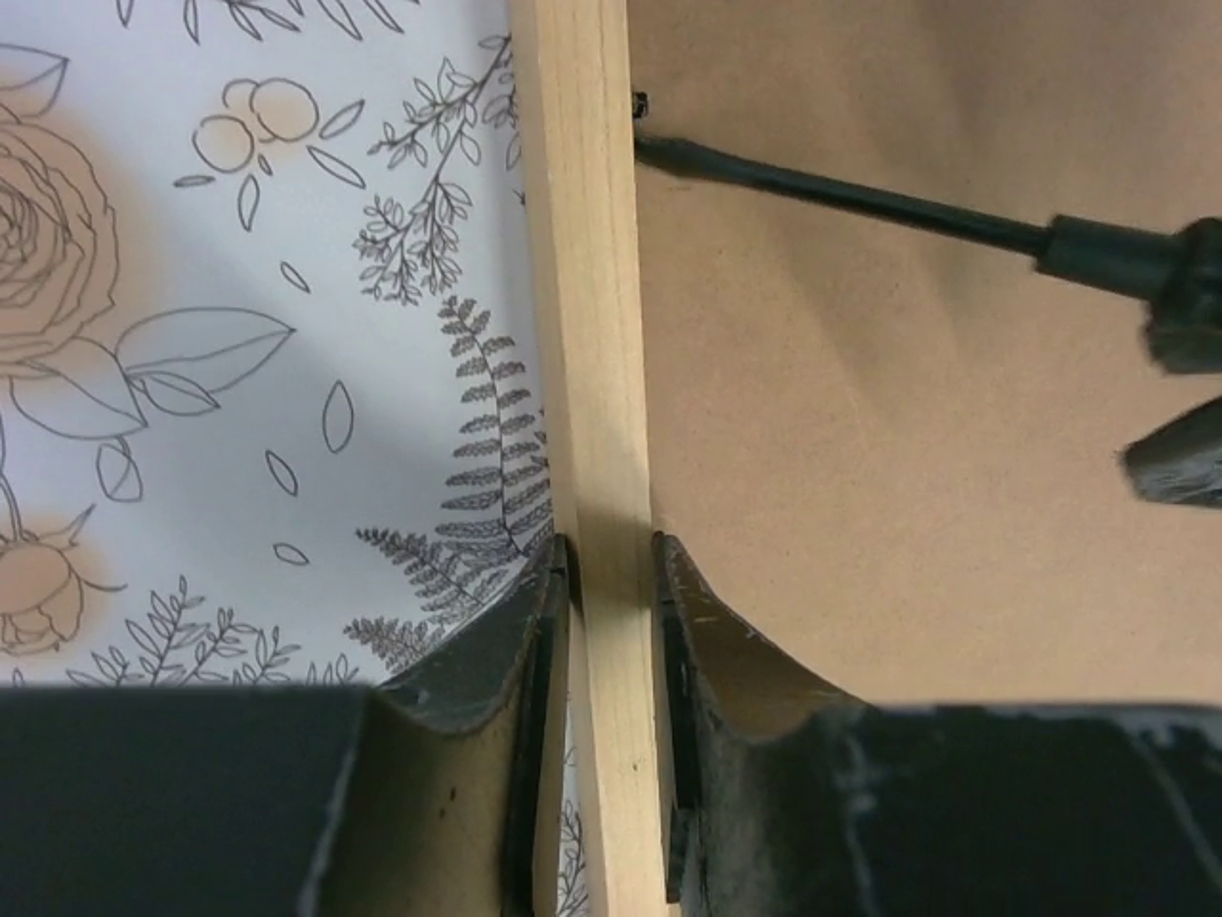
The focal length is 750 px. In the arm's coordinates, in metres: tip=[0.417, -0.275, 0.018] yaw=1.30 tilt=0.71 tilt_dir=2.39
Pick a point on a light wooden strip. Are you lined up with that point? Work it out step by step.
Light wooden strip: at (569, 46)
Going straight down, the gripper lands at: (612, 559)
Error right in the picture ≈ -0.009 m
Error up in the picture ≈ 0.091 m
Picture right, in the arm's axes = (cos(yaw), sin(yaw)) = (cos(1.30), sin(1.30)) = (0.267, 0.964)
Picture up, in the arm's axes = (-sin(yaw), cos(yaw)) = (-0.964, 0.267)
Move = error right × picture right + error up × picture up = -0.009 × (0.267, 0.964) + 0.091 × (-0.964, 0.267) = (-0.090, 0.016) m
Goal = tip + move = (0.417, -0.275) + (-0.090, 0.016) = (0.327, -0.259) m
Length of the move = √((-0.090)² + 0.016²) = 0.091 m
Lined up (within 0.02 m)? 0.091 ≥ 0.02, so no
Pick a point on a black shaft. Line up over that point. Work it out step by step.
Black shaft: at (680, 157)
Going straight down, the gripper lands at: (612, 559)
Error right in the picture ≈ 0.015 m
Error up in the picture ≈ 0.076 m
Picture right, in the arm's axes = (cos(yaw), sin(yaw)) = (cos(1.30), sin(1.30)) = (0.267, 0.964)
Picture up, in the arm's axes = (-sin(yaw), cos(yaw)) = (-0.964, 0.267)
Move = error right × picture right + error up × picture up = 0.015 × (0.267, 0.964) + 0.076 × (-0.964, 0.267) = (-0.069, 0.035) m
Goal = tip + move = (0.417, -0.275) + (-0.069, 0.035) = (0.348, -0.240) m
Length of the move = √((-0.069)² + 0.035²) = 0.077 m
Lined up before the move (within 0.02 m)? 0.077 ≥ 0.02, so no
